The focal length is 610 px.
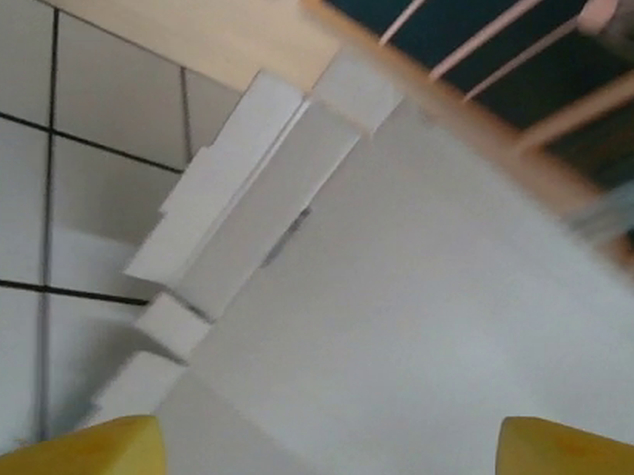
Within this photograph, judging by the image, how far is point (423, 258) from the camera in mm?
288

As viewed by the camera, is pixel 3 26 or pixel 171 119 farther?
pixel 171 119

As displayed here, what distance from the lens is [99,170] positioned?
0.375 meters

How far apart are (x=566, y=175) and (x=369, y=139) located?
54.9cm

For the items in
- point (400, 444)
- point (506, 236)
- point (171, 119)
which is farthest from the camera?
point (171, 119)

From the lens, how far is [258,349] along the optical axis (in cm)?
32.2

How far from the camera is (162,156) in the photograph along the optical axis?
0.418m

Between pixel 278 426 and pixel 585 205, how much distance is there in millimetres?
656

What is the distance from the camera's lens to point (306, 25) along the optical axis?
45.1 centimetres

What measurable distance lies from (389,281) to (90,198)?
7.40 inches

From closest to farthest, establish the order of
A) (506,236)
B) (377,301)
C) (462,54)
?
(506,236) < (377,301) < (462,54)

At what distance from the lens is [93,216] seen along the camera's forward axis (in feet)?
1.178

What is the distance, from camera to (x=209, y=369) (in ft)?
1.093

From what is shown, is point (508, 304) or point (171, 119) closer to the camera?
point (508, 304)

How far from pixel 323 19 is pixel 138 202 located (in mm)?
194

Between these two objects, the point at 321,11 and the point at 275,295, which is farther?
the point at 321,11

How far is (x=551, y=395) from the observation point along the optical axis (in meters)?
0.294

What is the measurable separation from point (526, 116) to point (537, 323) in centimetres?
38.2

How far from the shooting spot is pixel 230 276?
314mm

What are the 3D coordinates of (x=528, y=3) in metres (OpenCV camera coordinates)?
(0.165, -0.182, 0.468)

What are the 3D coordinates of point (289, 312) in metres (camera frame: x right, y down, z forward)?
(-0.014, 0.038, 0.311)

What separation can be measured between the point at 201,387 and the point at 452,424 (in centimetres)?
13.5

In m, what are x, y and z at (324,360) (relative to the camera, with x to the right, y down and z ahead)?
(0.004, 0.063, 0.314)
